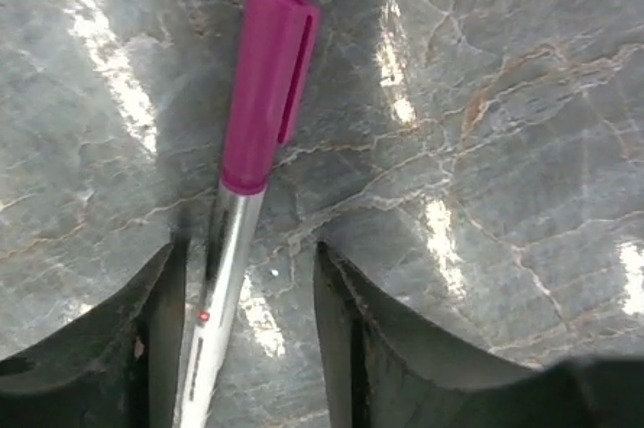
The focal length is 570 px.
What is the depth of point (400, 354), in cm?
7.5
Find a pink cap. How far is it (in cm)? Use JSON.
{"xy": [281, 20], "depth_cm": 10.6}
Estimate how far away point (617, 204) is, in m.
0.14
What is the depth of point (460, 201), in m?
0.14
